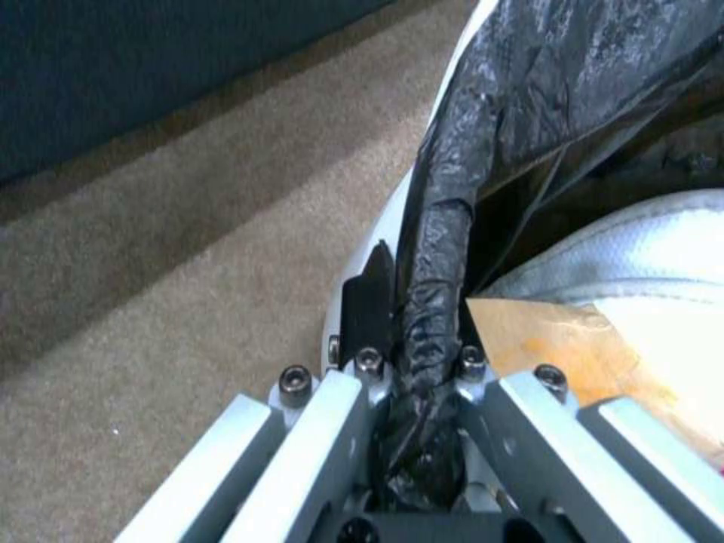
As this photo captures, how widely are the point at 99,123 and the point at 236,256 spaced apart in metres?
0.205

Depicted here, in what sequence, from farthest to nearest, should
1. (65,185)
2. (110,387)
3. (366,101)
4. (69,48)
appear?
(366,101) → (65,185) → (110,387) → (69,48)

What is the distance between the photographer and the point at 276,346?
399 mm

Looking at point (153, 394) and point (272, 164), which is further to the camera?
point (272, 164)

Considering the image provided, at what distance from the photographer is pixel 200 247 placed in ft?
1.361

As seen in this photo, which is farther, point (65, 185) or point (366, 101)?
point (366, 101)

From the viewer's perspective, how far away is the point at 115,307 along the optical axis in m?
0.374

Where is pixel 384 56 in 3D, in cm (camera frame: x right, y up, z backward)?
(3.8, 25.6, -58.7)

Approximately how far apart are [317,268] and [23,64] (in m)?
0.290

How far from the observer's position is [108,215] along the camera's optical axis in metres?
0.403

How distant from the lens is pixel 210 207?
0.433 metres

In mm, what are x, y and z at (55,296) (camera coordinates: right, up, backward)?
(-303, -18, -365)

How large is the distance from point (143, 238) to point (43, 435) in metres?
0.163

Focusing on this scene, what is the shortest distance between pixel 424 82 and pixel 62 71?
49.3cm

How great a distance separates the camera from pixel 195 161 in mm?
449

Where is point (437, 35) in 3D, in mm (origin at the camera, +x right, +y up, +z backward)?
(133, 305, -634)

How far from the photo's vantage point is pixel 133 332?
14.59 inches

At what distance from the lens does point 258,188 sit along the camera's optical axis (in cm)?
45.6

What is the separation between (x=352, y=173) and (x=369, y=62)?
0.167 m

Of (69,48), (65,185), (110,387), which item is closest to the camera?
(69,48)

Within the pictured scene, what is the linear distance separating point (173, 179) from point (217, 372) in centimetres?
18.5

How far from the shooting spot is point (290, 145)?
48.8 cm

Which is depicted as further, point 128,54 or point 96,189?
point 96,189
